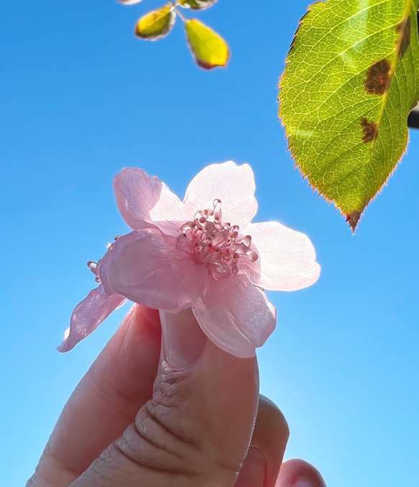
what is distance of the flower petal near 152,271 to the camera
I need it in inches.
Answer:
5
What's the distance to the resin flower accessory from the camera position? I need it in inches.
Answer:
5
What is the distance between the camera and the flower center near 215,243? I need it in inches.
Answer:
6
